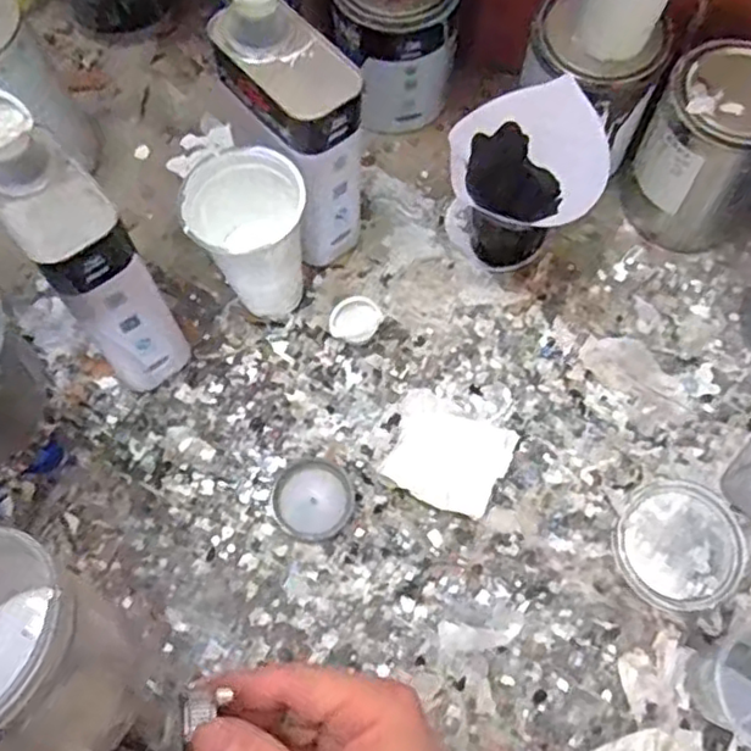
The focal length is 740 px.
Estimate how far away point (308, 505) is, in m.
0.558
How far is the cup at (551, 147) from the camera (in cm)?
59.7
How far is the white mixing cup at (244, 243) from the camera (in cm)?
57.5
